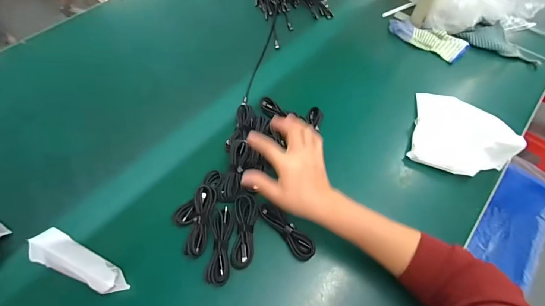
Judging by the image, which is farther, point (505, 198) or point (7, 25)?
point (7, 25)

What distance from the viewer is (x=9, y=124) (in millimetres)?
587

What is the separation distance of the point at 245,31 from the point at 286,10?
13.6 centimetres

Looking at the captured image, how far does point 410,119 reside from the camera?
24.26 inches

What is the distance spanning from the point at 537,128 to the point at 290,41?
1.809 metres

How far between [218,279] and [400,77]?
0.605 metres

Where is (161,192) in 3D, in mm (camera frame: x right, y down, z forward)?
(-208, 74, 547)

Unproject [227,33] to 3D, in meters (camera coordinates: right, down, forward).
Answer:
(-0.115, -0.305, 0.749)

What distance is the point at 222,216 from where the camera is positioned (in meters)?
0.467

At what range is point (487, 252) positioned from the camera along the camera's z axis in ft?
4.070

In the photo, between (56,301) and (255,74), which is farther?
(255,74)

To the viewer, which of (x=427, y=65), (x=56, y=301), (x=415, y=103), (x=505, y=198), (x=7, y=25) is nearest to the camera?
(x=56, y=301)

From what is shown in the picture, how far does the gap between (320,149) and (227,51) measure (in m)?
0.407

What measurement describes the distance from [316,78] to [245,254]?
0.449m

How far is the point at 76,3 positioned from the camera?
1.702 meters

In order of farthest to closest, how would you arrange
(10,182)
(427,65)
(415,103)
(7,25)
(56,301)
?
(7,25) > (427,65) > (415,103) > (10,182) > (56,301)

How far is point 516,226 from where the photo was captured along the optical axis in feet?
3.894

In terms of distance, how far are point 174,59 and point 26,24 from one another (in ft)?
6.622

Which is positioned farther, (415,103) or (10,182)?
(415,103)

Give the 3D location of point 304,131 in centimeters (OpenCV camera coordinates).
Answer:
(4.8, -3.2, 44.0)

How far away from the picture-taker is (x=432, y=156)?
54.3cm

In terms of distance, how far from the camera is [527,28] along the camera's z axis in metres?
0.789

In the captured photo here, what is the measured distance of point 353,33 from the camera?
75.7 cm
